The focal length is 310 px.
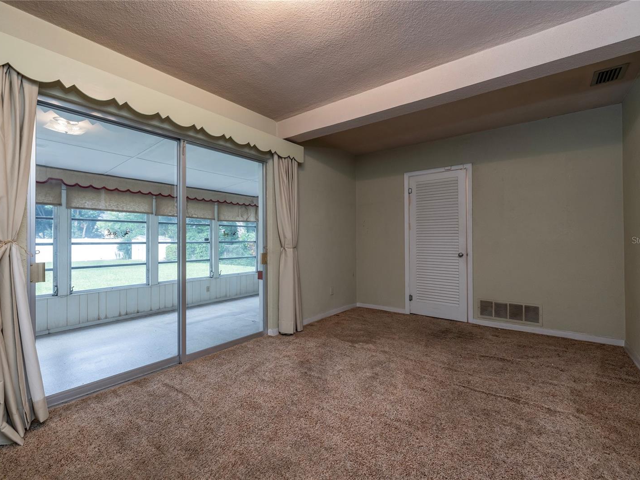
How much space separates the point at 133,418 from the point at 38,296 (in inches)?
46.8

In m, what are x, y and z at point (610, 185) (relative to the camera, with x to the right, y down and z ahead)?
(3.14, -0.59, 3.40)

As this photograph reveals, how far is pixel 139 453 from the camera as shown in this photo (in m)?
1.64

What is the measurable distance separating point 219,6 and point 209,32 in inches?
11.2

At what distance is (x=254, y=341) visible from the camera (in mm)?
3458

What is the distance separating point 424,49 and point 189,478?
10.3 feet

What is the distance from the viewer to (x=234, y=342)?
10.9 feet

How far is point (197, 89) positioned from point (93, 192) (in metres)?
1.37

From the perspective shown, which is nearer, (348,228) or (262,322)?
(262,322)

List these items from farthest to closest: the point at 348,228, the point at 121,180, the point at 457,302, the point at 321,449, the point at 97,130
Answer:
1. the point at 348,228
2. the point at 457,302
3. the point at 121,180
4. the point at 97,130
5. the point at 321,449

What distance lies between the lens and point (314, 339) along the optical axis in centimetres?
351

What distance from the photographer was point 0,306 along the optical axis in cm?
175

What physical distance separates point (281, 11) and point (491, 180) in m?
3.35

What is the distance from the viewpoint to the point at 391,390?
2.34 m

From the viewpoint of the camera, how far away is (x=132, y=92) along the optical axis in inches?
91.1

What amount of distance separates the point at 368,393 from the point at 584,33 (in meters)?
2.86

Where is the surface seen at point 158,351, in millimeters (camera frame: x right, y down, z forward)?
(-1703, 1175, 3173)

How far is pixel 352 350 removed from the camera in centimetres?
316

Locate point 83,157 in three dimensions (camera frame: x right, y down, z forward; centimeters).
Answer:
(-205, -71, 259)

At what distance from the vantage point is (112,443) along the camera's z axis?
171 cm

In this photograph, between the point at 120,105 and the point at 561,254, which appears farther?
the point at 561,254

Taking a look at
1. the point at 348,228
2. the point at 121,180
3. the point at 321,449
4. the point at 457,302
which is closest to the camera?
the point at 321,449
